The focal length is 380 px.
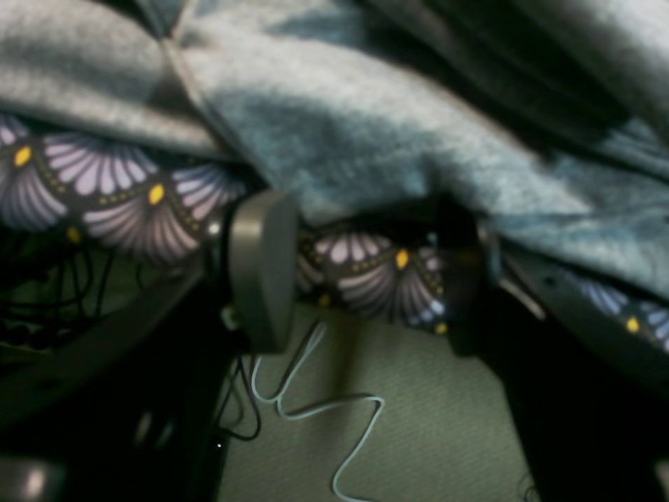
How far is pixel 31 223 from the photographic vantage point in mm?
119

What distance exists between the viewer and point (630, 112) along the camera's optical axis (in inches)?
3.50

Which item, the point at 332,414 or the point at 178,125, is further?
the point at 332,414

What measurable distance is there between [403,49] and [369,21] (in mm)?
13

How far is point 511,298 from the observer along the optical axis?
0.247 ft

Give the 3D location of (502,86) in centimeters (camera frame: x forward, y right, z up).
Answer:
(10.9, 5.0, 4.8)

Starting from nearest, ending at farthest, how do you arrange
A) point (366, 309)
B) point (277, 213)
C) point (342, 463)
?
point (277, 213), point (366, 309), point (342, 463)

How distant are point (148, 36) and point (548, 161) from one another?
0.123 meters

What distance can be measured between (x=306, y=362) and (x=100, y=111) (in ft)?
2.589

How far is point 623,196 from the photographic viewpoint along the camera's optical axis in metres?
0.105

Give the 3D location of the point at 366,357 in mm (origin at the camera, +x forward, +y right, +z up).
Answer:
(865, 74, -242)

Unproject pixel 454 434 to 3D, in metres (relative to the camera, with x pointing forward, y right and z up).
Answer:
(0.831, 0.267, -0.410)

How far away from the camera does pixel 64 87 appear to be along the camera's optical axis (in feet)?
0.385

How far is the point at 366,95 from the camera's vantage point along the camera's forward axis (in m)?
0.102

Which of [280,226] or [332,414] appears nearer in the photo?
[280,226]

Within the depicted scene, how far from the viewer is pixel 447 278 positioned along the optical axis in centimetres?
10.7

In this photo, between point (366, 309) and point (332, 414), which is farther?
point (332, 414)

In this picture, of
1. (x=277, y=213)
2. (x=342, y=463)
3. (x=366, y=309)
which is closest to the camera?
(x=277, y=213)

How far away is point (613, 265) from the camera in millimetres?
108

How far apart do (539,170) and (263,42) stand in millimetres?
88

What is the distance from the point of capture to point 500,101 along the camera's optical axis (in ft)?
0.364

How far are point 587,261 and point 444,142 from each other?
5.6cm

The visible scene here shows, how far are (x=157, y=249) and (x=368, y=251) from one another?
61 mm
